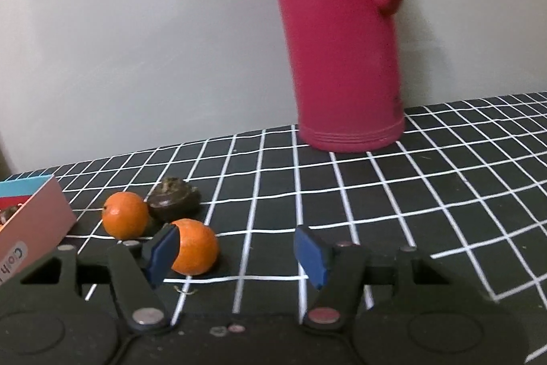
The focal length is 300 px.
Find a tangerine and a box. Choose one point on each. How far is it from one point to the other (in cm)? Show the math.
Tangerine: pixel (198, 254), depth ≈ 17.8 cm
Box: pixel (44, 219), depth ≈ 23.3 cm
Difference in the image plane ≈ 15.7 cm
Depth difference = 23.3 − 17.8 = 5.5 cm
Total distance = √(difference in the image plane² + depth difference²) = √(15.7² + 5.5²) = 16.6 cm
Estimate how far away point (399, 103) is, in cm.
28.2
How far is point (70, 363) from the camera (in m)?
0.037
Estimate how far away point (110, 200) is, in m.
0.230
